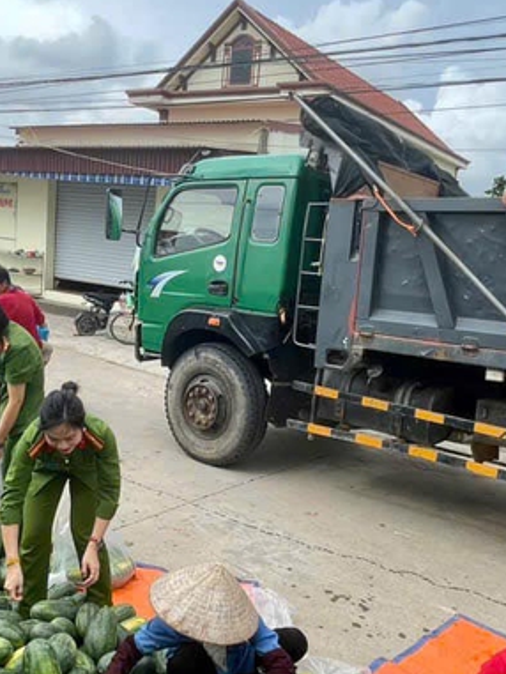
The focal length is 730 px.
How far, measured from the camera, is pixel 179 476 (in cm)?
687

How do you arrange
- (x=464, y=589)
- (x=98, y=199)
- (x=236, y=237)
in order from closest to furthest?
(x=464, y=589) → (x=236, y=237) → (x=98, y=199)

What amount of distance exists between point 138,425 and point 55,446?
5.24 meters

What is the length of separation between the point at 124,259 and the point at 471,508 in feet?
43.9

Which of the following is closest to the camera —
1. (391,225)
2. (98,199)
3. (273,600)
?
(273,600)

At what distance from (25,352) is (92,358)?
8851mm

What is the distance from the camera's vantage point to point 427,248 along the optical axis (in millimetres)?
5711

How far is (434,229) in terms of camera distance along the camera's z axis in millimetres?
5708

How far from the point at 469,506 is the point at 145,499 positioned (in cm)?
296

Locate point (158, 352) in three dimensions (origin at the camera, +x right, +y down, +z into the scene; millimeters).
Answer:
(-1024, 182, 7821)

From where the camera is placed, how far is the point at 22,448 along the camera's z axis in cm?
375

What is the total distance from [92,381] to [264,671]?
8.76m

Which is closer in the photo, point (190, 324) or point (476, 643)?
point (476, 643)

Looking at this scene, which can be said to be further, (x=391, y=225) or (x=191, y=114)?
(x=191, y=114)

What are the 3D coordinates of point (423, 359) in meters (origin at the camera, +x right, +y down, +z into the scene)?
(1.44, 0.20, 6.15)

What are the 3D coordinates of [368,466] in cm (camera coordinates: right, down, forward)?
(122, 137, 761)

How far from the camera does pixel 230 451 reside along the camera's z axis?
7.04 m

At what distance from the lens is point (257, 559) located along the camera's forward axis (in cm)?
514

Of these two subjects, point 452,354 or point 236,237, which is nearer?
point 452,354

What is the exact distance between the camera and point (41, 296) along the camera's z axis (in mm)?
20016

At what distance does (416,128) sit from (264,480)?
23.5 m

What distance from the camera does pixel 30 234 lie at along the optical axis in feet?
65.3

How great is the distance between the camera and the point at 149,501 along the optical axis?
612 cm
